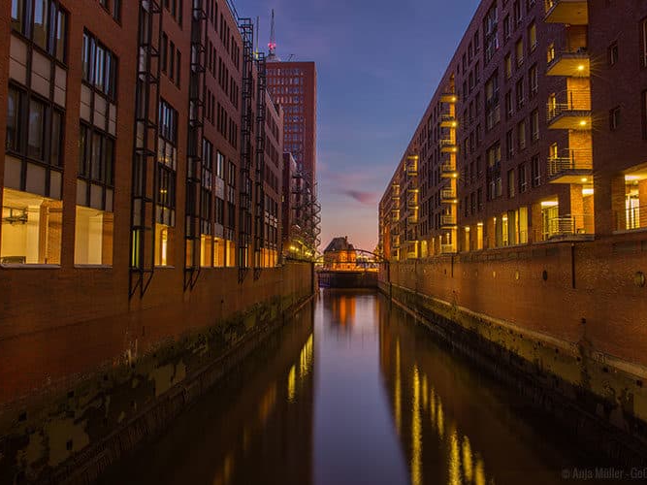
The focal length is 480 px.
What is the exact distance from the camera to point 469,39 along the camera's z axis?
115ft

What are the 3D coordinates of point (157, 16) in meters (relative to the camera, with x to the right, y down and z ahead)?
(-5.72, -7.83, 16.76)

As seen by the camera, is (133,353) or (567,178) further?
(567,178)

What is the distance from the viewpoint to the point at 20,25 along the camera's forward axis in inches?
378

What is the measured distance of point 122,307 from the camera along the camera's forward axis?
44.4 ft

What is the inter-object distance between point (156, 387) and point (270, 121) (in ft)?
107

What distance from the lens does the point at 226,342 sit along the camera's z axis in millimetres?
24284

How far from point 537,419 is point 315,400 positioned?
8.37 m

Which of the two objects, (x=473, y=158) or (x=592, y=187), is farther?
(x=473, y=158)

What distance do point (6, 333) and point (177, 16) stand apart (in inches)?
589

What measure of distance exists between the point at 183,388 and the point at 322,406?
5255 millimetres

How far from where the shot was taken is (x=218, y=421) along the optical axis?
52.4 feet

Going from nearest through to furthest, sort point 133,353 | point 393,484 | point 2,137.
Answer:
1. point 2,137
2. point 393,484
3. point 133,353

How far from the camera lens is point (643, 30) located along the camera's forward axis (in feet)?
44.1

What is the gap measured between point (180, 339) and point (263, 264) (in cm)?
2054

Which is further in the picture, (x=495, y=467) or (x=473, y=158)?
(x=473, y=158)

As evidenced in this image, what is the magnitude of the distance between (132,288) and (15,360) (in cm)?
546

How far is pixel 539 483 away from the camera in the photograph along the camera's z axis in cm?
1128

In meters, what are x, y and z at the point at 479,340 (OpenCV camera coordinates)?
(8.88, 5.59, 27.05)

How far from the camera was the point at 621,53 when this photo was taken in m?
14.4

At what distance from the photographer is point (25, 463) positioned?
8.77 metres

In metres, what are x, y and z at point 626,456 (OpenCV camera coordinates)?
(7.47, 5.28, 11.66)

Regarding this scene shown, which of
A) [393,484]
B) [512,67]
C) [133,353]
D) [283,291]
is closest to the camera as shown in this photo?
[393,484]
